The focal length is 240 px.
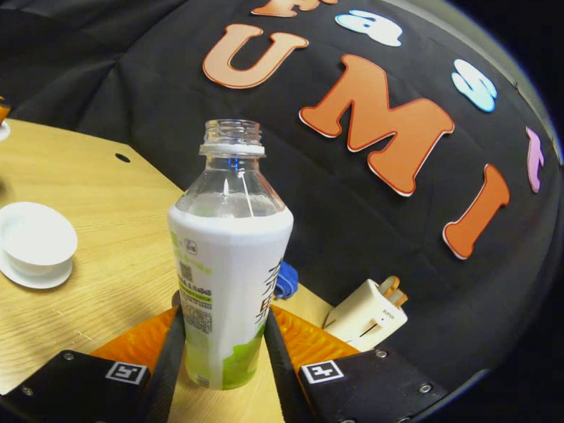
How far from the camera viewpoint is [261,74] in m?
0.529

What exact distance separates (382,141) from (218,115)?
43.3 cm

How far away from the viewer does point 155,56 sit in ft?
1.701

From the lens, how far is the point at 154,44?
1.675 feet

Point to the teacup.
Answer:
[34, 239]

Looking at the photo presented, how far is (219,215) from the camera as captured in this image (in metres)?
0.074

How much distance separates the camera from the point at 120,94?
543 mm

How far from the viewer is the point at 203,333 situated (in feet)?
0.295

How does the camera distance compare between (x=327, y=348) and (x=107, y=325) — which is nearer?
(x=327, y=348)

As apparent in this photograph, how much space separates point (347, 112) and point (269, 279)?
536 millimetres

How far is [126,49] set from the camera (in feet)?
1.661

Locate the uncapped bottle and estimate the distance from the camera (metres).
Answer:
(227,259), 0.074 metres

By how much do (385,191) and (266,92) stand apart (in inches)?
16.06

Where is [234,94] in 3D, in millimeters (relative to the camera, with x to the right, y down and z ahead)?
(-110, -364, 548)

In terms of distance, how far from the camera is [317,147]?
0.524 metres

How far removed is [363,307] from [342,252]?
0.614ft

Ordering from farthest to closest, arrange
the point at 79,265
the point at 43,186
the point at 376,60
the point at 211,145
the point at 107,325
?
the point at 376,60 > the point at 43,186 > the point at 79,265 > the point at 107,325 > the point at 211,145

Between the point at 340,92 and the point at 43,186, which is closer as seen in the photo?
the point at 43,186

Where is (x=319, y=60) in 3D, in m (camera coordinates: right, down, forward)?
(0.137, -0.459, 0.500)
